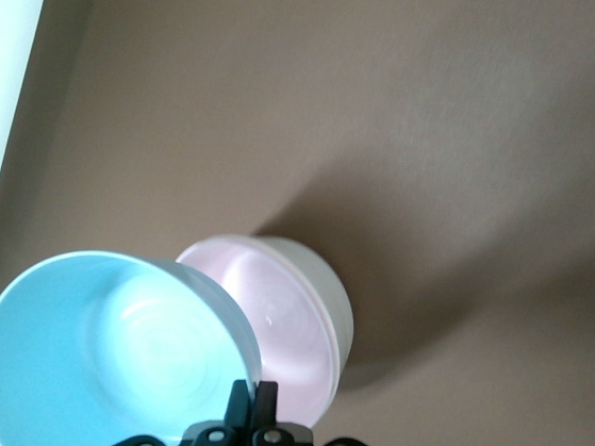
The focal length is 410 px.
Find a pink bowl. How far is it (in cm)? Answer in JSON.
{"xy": [282, 318], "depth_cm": 25.4}
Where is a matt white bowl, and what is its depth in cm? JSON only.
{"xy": [329, 292], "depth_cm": 22.1}
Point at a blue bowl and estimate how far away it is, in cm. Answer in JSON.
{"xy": [101, 362], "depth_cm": 19.9}
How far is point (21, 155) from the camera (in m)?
0.414
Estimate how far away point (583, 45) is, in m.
0.161
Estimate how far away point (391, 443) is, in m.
0.259
